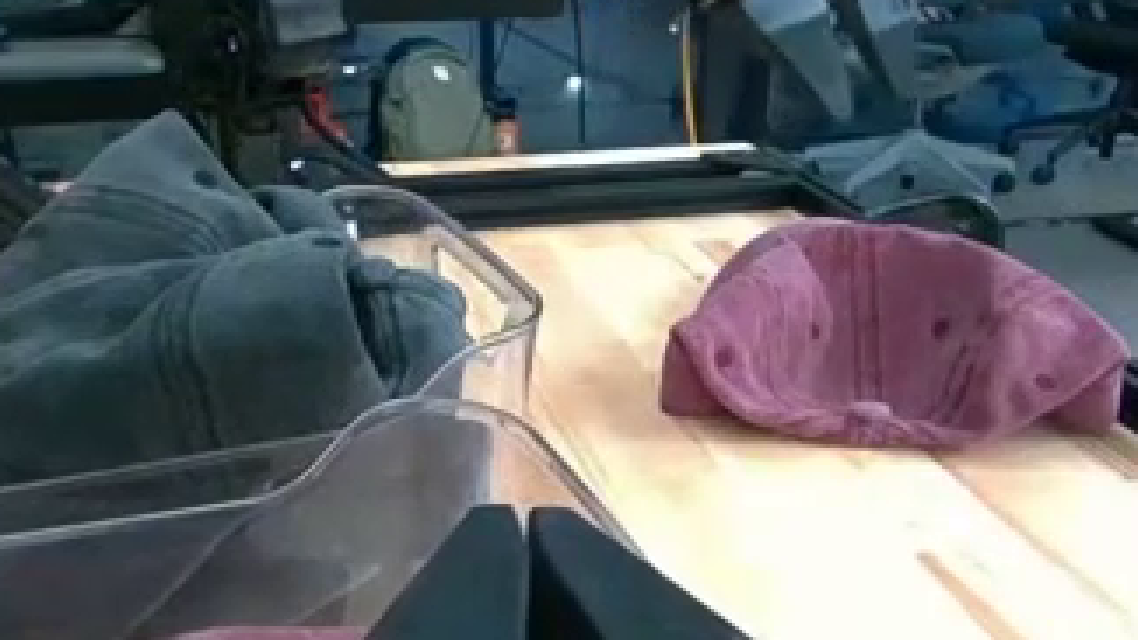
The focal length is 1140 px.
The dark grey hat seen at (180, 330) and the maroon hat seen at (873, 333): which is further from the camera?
maroon hat
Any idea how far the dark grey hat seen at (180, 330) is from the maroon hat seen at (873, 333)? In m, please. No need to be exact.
0.34
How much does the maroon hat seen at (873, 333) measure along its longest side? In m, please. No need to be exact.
0.18
